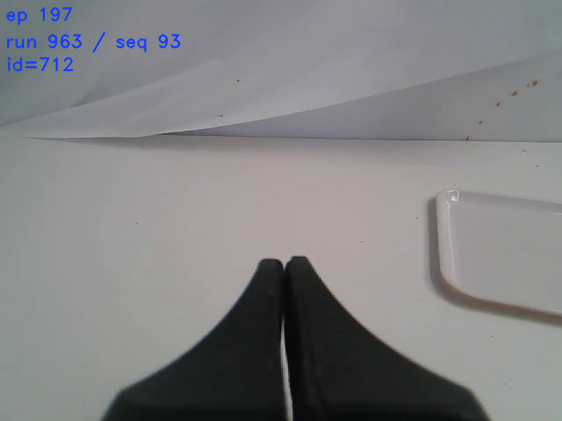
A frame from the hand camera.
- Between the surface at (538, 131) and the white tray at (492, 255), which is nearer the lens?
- The white tray at (492, 255) is closest.
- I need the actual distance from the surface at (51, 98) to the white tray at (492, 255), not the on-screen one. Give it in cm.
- Close to 62.2 cm.
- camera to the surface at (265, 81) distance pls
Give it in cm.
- It's 60.7 cm away.
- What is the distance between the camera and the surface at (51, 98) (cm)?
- 64.6 cm or so.
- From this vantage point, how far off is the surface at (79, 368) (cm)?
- I'd say 31.9 cm.
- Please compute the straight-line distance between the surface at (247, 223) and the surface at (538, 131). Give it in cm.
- Around 48.3 cm.
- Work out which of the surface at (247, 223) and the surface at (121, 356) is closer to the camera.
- The nearer one is the surface at (121, 356).
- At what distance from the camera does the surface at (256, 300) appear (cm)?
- The surface at (256, 300) sits about 9.6 cm away.
